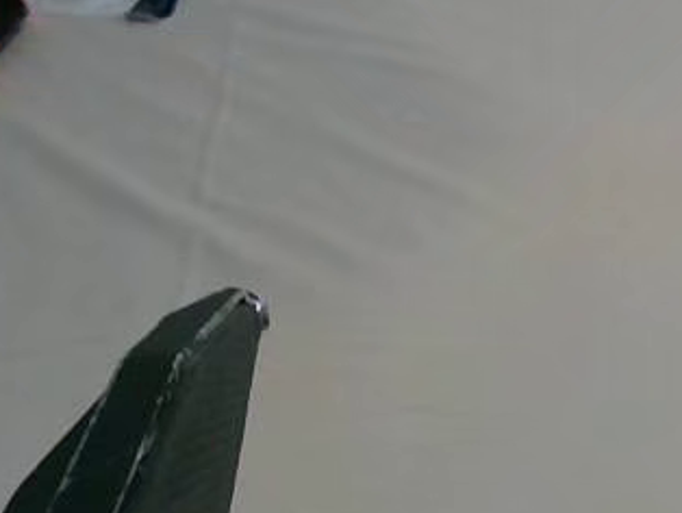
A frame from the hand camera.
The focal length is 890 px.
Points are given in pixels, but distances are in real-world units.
The direct distance between the spot at (437,322) and the spot at (24,122) works out to 14.5 inches.
Seen from the camera, the spot at (24,122) lies at a depth of 27.1 inches.
The camera is separated from the spot at (318,96) by 27.2 inches.
Of the spot at (437,322) and the spot at (68,116), the one in front from the camera's view is the spot at (437,322).
In this image, the depth of the spot at (396,285) is roughly 20.8 inches.
From the viewpoint of this photo, the spot at (470,464) is 17.1 inches away.
Looking through the camera, the spot at (5,118) is about 27.3 inches away.
